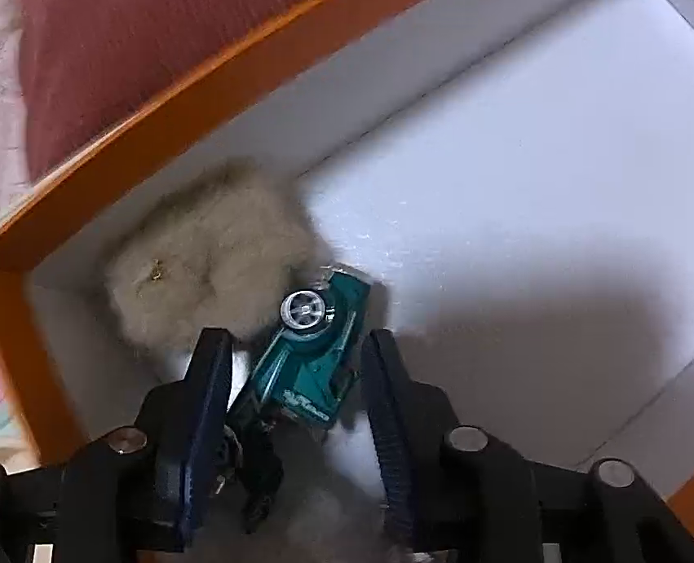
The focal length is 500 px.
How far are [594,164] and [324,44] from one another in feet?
0.318

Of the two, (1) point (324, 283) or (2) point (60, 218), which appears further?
(1) point (324, 283)

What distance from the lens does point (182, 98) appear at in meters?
0.090

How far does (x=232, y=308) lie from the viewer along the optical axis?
4.83 inches

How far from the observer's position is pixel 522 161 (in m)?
0.146

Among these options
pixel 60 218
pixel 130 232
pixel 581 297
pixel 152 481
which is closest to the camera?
pixel 152 481

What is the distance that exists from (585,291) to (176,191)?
119mm

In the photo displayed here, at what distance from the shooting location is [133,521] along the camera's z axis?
64 millimetres

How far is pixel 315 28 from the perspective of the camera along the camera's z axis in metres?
0.093

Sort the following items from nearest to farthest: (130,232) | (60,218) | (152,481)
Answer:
(152,481)
(60,218)
(130,232)

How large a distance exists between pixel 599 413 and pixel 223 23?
175 mm

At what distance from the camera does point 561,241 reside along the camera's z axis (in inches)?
5.58

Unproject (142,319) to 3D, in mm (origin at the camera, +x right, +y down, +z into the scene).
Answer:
(-52, 11, 120)

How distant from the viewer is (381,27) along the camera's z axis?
4.08 inches

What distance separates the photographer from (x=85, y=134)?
0.532ft

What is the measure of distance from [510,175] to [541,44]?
0.051 metres

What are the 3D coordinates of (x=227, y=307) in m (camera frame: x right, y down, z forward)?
(-0.030, 0.007, 0.123)

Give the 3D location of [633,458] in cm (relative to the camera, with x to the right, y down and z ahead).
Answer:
(9.1, 5.8, 13.2)

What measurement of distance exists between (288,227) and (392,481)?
0.234ft

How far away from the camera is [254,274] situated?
0.406 ft

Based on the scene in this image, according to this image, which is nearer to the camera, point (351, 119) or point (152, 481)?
point (152, 481)

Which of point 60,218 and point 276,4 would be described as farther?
point 276,4

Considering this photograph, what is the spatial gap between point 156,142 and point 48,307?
0.051m
